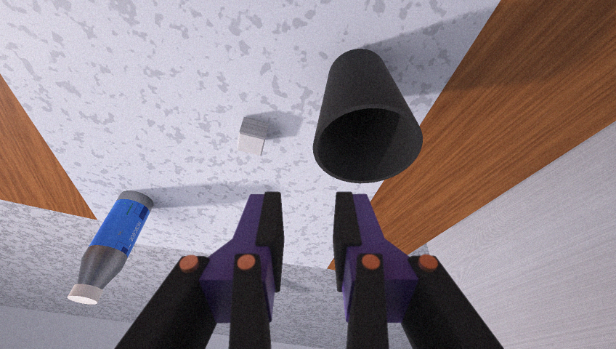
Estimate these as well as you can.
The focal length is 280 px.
The camera is separated from the cup @ (366, 131) by 24 cm.
Of the cube @ (252, 136) and the bottle @ (111, 246), the manipulator's fingertips sit nearer to the cube.
The distance from the camera to point (205, 121) is 30 cm.
The separation between the fingertips and point (305, 153) measures 22 cm.
